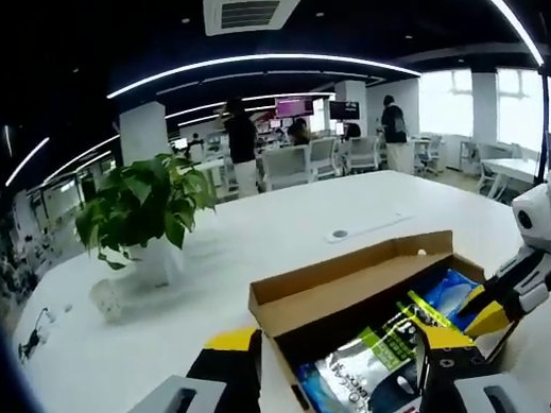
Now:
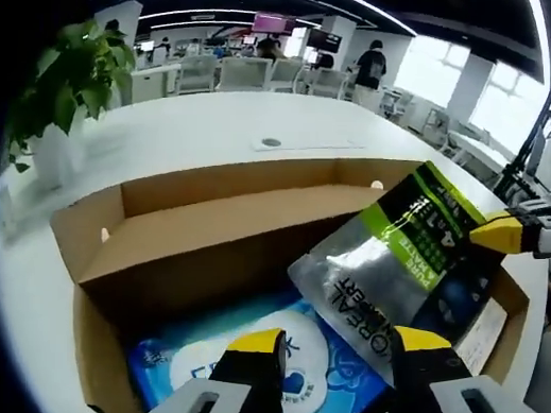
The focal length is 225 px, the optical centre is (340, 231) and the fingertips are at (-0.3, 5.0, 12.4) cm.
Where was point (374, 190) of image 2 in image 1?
[421, 257]
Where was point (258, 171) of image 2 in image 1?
[341, 262]
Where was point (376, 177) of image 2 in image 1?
[420, 247]
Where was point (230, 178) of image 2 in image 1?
[326, 271]
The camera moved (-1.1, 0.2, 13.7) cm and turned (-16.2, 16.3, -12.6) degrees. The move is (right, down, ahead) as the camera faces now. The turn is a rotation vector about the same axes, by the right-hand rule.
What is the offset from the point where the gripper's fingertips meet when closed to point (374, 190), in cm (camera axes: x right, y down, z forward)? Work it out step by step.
Match in image 1: (421, 257)
Lens distortion: too large to triangulate
Depth by eye ≈ 25.4 cm
Right of the camera = (x - centre x) * depth / focal length = (374 - 340) * 25.4 / 225 = 3.8 cm
Down from the camera = (y - centre y) * depth / focal length = (190 - 231) * 25.4 / 225 = -4.6 cm
From the fingertips = (right, down, depth) - fingertips = (3.8, -4.6, 25.4) - (-0.3, 5.0, 12.4) = (4.1, -9.6, 13.0) cm
Between the fingers? no
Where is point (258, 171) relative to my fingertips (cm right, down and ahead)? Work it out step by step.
Match in image 1: (341, 262)
Lens distortion: too large to triangulate
Depth by eye ≈ 24.8 cm
Right of the camera ≈ -9.7 cm
Down from the camera ≈ -7.1 cm
From the fingertips = (right, down, depth) - fingertips = (-9.7, -7.1, 24.8) - (-0.3, 5.0, 12.4) = (-9.4, -12.1, 12.4) cm
Between the fingers? no
